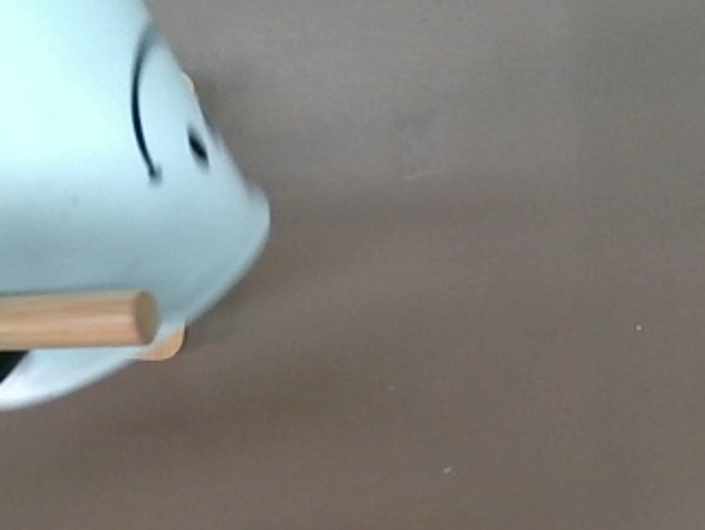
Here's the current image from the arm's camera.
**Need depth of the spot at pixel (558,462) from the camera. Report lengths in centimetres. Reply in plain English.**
The estimated depth of the spot at pixel (558,462) from the camera is 52.8 centimetres.

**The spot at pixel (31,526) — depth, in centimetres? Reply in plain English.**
The z-distance from the camera to the spot at pixel (31,526) is 48.7 centimetres.

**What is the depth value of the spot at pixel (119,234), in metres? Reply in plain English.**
Relative to the camera, the spot at pixel (119,234) sits at a depth of 0.194 metres.

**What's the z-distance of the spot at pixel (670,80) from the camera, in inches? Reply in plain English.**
The distance from the camera to the spot at pixel (670,80) is 19.7 inches.

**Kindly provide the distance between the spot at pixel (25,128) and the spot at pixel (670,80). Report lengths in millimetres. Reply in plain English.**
The spot at pixel (670,80) lies at a distance from the spot at pixel (25,128) of about 414 millimetres.

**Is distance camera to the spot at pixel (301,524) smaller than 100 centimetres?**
yep

